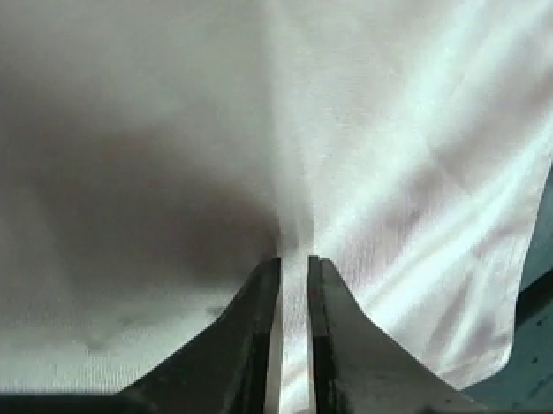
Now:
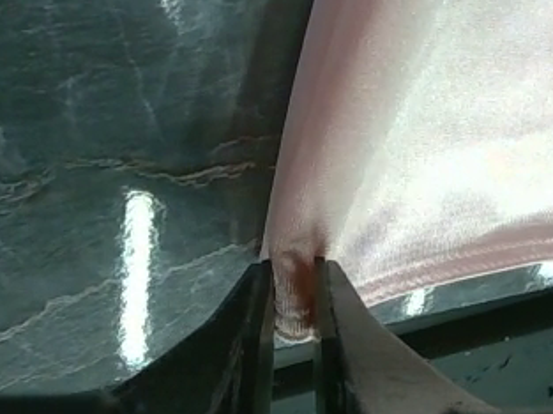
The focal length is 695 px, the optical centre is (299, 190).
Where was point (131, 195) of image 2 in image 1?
out of view
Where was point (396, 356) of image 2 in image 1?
on the gripper
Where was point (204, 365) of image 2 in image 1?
on the gripper
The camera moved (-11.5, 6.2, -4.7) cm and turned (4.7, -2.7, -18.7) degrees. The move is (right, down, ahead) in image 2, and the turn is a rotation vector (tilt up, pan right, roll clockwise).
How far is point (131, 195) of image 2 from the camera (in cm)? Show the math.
Match in image 1: out of view, so can't triangulate
Depth ~ 14.2 cm
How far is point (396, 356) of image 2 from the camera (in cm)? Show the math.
Match in image 1: it moves with the camera, so can't triangulate
Depth ~ 9.5 cm
